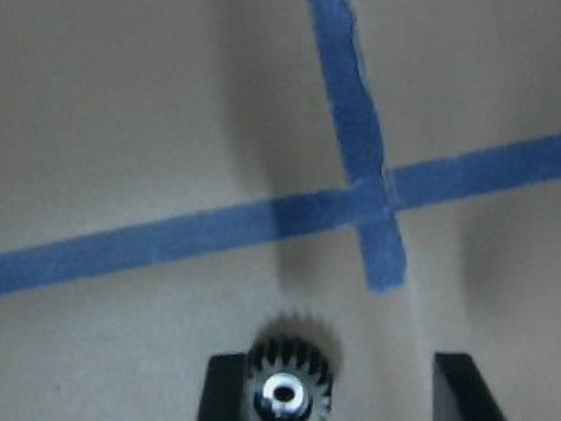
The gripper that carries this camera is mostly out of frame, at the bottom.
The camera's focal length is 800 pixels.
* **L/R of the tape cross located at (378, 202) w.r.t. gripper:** right
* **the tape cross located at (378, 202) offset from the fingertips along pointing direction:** 24 mm
